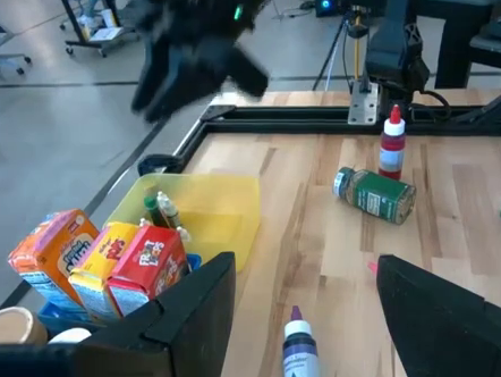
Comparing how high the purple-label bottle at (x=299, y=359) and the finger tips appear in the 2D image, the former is lower.
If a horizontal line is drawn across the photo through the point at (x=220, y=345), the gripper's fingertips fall above it.
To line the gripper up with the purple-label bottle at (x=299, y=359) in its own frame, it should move 0.015 m to the right and 0.217 m down.
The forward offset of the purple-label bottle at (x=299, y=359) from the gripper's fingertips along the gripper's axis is 0.194 m.
